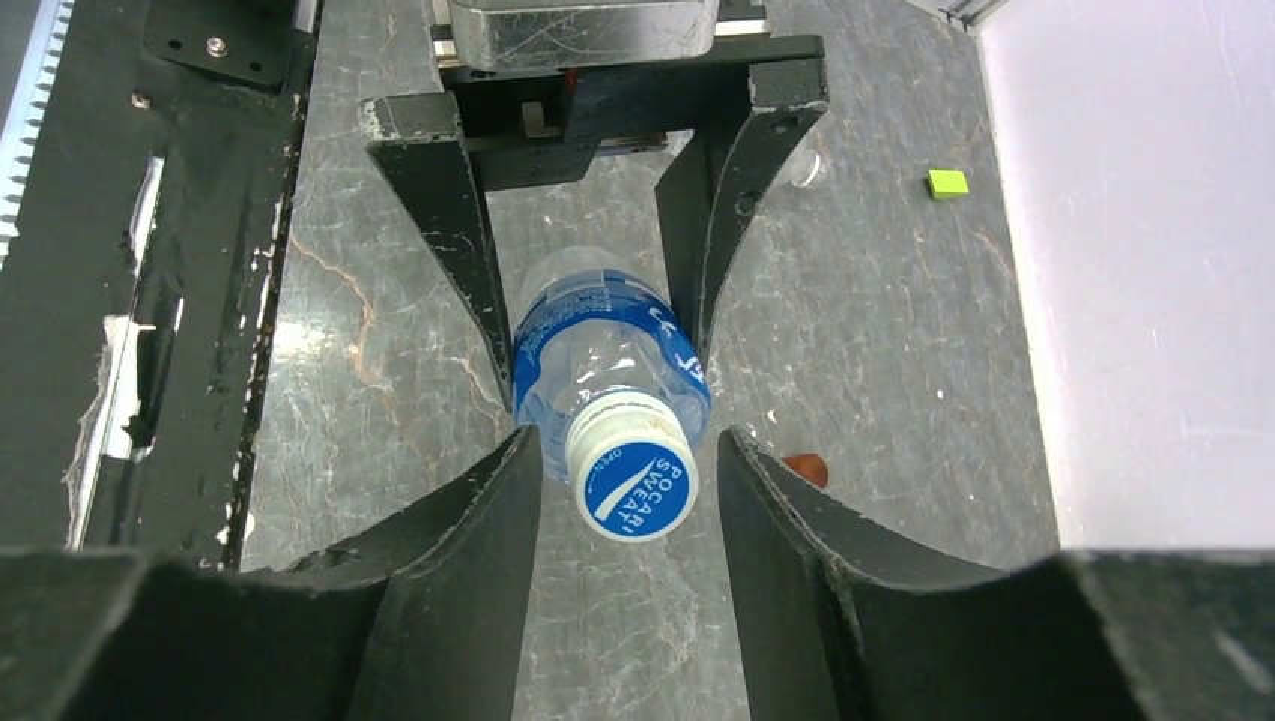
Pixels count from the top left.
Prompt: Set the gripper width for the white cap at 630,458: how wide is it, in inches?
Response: 1.1 inches.

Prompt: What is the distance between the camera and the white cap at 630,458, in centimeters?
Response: 14.7 centimeters.

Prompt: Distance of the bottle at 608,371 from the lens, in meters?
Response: 0.180 meters.

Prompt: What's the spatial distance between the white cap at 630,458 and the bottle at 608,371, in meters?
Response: 0.039 meters.

